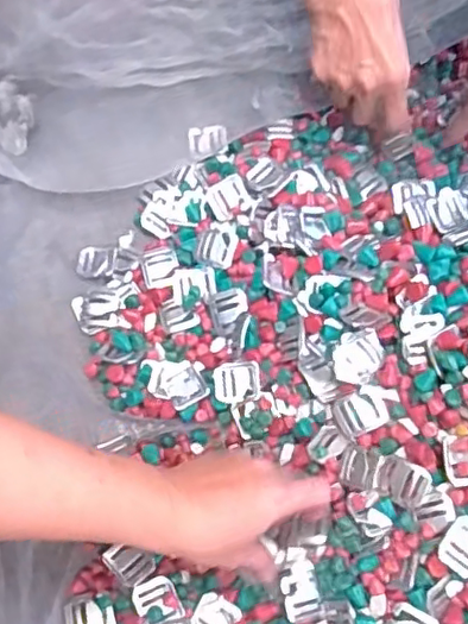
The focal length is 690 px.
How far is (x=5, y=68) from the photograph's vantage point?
2.032 feet

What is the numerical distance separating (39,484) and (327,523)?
224 millimetres

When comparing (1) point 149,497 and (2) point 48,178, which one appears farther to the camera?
(2) point 48,178

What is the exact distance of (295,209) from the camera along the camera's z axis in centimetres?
57.7

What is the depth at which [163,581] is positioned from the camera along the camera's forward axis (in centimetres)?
47.6

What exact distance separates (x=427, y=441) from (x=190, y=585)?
0.656ft

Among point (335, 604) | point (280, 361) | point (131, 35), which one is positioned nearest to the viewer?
point (335, 604)

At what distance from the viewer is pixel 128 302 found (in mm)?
579

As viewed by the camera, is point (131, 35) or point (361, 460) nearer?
point (361, 460)

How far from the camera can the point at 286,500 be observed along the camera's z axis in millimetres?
430

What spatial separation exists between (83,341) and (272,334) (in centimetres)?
15.6

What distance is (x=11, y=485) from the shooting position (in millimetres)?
335

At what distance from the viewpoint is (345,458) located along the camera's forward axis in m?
0.507

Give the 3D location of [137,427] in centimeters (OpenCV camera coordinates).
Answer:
(-7.5, 8.9, 52.6)

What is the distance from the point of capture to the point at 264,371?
0.534m

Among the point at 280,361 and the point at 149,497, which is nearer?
the point at 149,497

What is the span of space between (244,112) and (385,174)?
13.7 centimetres

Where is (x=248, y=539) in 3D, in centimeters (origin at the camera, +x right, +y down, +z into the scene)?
(0.9, 14.5, 42.5)

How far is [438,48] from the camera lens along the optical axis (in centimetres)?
66.3

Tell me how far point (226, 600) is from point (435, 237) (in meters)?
0.320

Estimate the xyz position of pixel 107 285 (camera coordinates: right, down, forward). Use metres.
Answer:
(-0.106, -0.020, 0.587)

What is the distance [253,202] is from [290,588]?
0.312m

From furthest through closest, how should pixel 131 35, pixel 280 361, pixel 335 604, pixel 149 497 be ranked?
1. pixel 131 35
2. pixel 280 361
3. pixel 335 604
4. pixel 149 497
